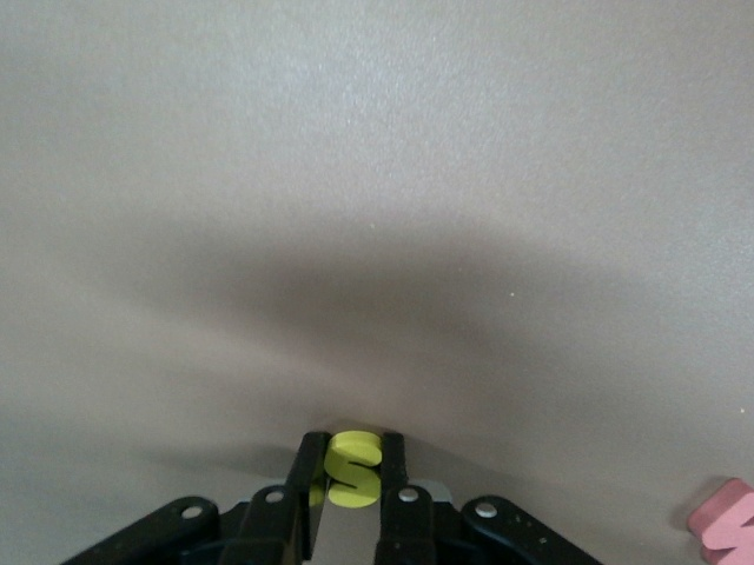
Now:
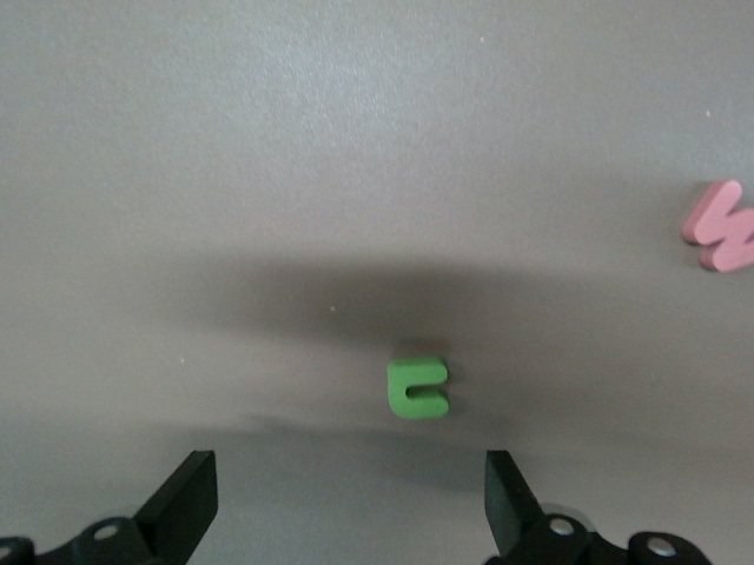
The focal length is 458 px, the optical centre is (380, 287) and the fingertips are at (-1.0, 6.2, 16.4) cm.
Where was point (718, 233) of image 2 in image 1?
[729, 542]
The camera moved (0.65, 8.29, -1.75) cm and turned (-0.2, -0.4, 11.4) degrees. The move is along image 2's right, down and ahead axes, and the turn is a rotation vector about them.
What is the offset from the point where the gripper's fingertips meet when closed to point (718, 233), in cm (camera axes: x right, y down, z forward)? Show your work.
Same point in image 1: (729, 542)
Lens distortion: small
Corrected for the turn = (729, 542) rotated by (0.2, 0.4, -11.4) degrees = (777, 467)
Disparity in y = 467 - 233 = 234 px
Pixels from centre = 467 - 287 = 180 px
Depth = (focal length · move down - pixels from centre · move ahead) / disparity = (458 · 8.29 - 180 · (-1.75)) / 234 = (3796.82 - (-315)) / 234 = 4111.82 / 234 = 17.6 cm
Right of the camera = (x - centre x) · depth / focal length = (718 - 380) · 17.6 / 458 = 13.0 cm
Down from the camera = (y - centre y) · depth / focal length = (233 - 287) · 17.6 / 458 = -2.1 cm
From the fingertips = (right, down, depth) - fingertips = (13.0, -2.1, 17.6) - (-1.0, 6.2, 16.4) = (14.0, -8.3, 1.2) cm
Between the fingers? no
